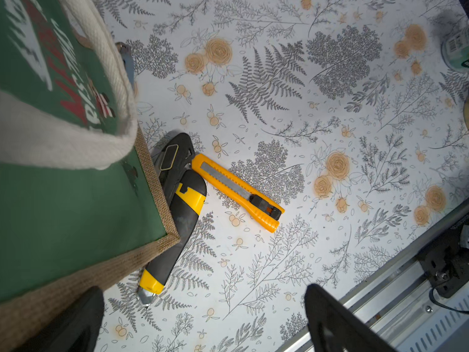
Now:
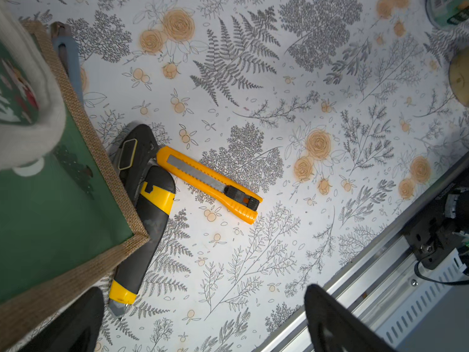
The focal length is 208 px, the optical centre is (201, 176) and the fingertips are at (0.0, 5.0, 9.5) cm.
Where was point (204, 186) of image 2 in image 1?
[231, 193]
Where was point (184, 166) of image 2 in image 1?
[215, 173]
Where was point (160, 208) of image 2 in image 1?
[192, 208]
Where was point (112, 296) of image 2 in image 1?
[142, 284]
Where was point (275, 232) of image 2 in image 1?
[294, 243]
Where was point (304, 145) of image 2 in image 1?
[324, 164]
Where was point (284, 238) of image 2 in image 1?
[302, 250]
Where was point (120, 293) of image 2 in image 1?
[150, 283]
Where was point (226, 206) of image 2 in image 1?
[250, 214]
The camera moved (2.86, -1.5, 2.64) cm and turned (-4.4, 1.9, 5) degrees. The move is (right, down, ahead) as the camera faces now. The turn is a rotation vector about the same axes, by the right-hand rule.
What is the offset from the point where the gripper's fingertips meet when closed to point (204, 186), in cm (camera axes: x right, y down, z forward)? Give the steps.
In image 1: (231, 193)
Lens distortion: small
With the camera's turn undone = (231, 193) rotated by (4.4, -1.9, -5) degrees = (225, 175)
Disparity in x = 225 - 204 = 21 px
Pixels from centre = 225 - 201 = 24 px
Depth = (focal length · move right - pixels from centre · move ahead) / disparity = (208 · 2.86 - 24 · 2.64) / 21 = (594.88 - 63.36) / 21 = 531.52 / 21 = 25.3 cm
Right of the camera = (x - centre x) · depth / focal length = (204 - 201) · 25.3 / 208 = 0.4 cm
Down from the camera = (y - centre y) · depth / focal length = (186 - 176) · 25.3 / 208 = 1.2 cm
Offset = (right, down, depth) - fingertips = (0.4, 1.2, 25.3) - (0.0, 5.0, 9.5) = (0.4, -3.8, 15.8) cm
Would closing now pinch that exact spot? no
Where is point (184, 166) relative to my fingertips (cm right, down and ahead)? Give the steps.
In image 1: (215, 173)
Lens distortion: small
With the camera's turn undone = (215, 173) rotated by (4.4, -1.9, -5) degrees = (207, 156)
Disparity in x = 207 - 184 = 23 px
Pixels from centre = 207 - 201 = 6 px
Depth = (focal length · move right - pixels from centre · move ahead) / disparity = (208 · 2.86 - 6 · 2.64) / 23 = (594.88 - 15.84) / 23 = 579.04 / 23 = 25.2 cm
Right of the camera = (x - centre x) · depth / focal length = (184 - 201) · 25.2 / 208 = -2.1 cm
Down from the camera = (y - centre y) · depth / focal length = (166 - 176) · 25.2 / 208 = -1.2 cm
Offset = (right, down, depth) - fingertips = (-2.1, -1.2, 25.2) - (0.0, 5.0, 9.5) = (-2.1, -6.2, 15.7) cm
Would closing now pinch that exact spot? no
